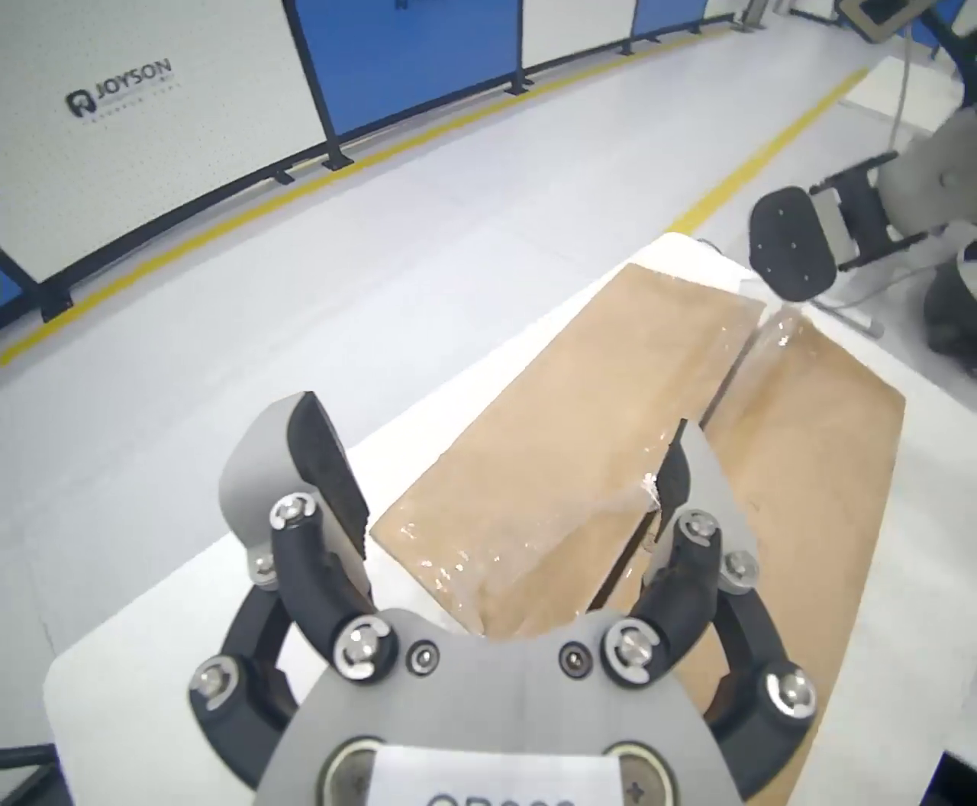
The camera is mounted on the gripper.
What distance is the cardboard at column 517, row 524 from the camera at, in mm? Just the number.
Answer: 200
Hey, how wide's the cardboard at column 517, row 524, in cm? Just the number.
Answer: 11.4
